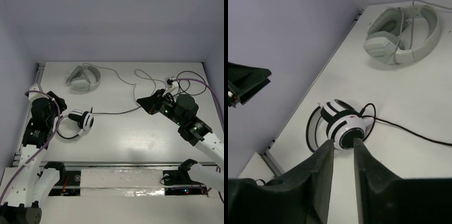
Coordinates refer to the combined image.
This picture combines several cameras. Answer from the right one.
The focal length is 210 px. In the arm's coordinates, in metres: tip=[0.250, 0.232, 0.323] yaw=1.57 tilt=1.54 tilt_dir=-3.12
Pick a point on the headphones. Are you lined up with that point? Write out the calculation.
Headphones: at (342, 123)
Where the gripper would land if it went straight down: (445, 217)
Error right in the picture ~ -0.148 m
Error up in the picture ~ 0.197 m
Picture right, in the arm's axes = (cos(yaw), sin(yaw)) = (cos(1.57), sin(1.57)) = (0.001, 1.000)
Picture up, in the arm's axes = (-sin(yaw), cos(yaw)) = (-1.000, 0.001)
Move = error right * picture right + error up * picture up = -0.148 * (0.001, 1.000) + 0.197 * (-1.000, 0.001) = (-0.197, -0.148) m
Target = tip + move = (0.250, 0.232) + (-0.197, -0.148) = (0.053, 0.084) m
Distance to move = sqrt((-0.197)**2 + (-0.148)**2) = 0.246 m
Lined up (within 0.02 m)? 0.246 >= 0.02, so no
